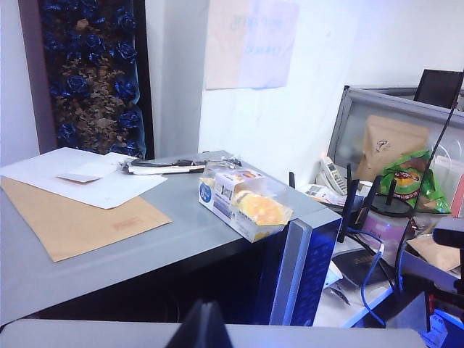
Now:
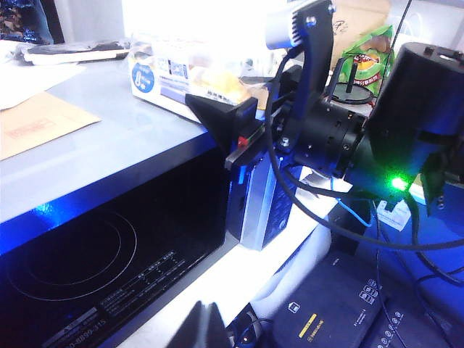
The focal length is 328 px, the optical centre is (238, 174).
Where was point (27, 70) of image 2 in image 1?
[130, 179]
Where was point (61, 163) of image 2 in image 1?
[144, 251]
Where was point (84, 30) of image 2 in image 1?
[168, 140]
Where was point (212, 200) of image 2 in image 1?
[245, 291]
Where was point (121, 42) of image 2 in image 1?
[194, 161]
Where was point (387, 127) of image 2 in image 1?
moved
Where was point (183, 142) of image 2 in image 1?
[227, 243]
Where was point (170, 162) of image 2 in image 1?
[213, 257]
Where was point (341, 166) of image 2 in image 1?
moved
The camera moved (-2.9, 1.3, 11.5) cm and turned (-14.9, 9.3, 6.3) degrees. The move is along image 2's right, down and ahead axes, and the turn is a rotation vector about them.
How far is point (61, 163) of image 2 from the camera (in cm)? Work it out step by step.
In image 1: (144, 251)
Lens distortion: small
Corrected for the turn = (144, 251) rotated by (14.9, -9.3, -6.3) degrees = (92, 179)
Parallax in x = 92 - 61 = 31 px
Pixels from centre = 92 - 238 = -146 px
Depth = (focal length × move right - pixels from centre × move ahead) / parallax = (328 × (-2.9) - (-146) × 11.5) / 31 = (-951.2 - (-1679)) / 31 = 727.8 / 31 = 23.5 cm
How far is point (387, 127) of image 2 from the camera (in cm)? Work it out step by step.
In image 1: it moved, so can't triangulate
Depth by eye ≈ 21.8 cm
